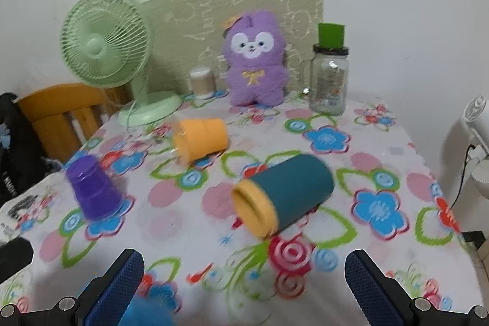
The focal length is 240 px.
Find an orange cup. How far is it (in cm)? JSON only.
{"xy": [200, 141], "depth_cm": 34.7}
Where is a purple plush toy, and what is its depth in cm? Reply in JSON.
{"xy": [256, 60], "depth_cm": 46.0}
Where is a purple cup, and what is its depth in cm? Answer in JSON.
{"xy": [95, 188], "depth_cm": 27.4}
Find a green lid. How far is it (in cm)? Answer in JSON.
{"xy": [331, 36], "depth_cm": 36.7}
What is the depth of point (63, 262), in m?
0.246
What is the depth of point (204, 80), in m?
0.556
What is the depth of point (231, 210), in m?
0.297
